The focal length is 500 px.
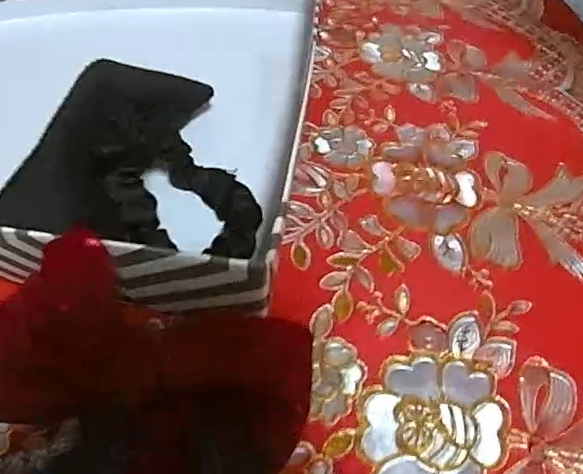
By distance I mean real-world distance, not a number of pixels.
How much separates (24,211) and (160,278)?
2.23 inches

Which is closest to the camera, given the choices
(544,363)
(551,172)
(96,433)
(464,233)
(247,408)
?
(96,433)

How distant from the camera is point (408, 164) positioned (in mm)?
212

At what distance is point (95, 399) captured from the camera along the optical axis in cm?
11.3

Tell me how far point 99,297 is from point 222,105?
13.9 centimetres

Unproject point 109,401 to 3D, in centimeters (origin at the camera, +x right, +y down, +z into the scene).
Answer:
(-4.4, 4.1, 11.3)

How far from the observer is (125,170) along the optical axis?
0.15m

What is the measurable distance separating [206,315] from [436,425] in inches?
3.17

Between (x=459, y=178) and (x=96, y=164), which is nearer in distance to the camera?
(x=96, y=164)

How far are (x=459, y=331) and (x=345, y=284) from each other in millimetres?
43

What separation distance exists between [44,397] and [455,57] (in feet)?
0.90

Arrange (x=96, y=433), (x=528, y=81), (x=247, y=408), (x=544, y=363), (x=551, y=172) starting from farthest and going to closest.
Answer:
(x=528, y=81) > (x=551, y=172) > (x=544, y=363) > (x=247, y=408) > (x=96, y=433)

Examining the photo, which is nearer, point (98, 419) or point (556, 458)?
point (98, 419)

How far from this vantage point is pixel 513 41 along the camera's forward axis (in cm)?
29.6

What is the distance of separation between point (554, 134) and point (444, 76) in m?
0.07

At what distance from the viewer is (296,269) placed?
0.17m

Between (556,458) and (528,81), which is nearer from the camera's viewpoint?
(556,458)

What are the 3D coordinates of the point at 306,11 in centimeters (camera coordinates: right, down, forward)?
(1.6, -13.9, 29.0)

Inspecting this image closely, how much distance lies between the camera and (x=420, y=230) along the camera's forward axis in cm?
18.8

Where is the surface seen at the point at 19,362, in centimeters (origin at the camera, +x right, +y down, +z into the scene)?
(-6.8, 3.2, 10.9)

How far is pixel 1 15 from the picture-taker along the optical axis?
30.3cm

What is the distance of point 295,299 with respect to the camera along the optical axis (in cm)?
16.7

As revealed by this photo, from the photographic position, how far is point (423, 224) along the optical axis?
0.19 m
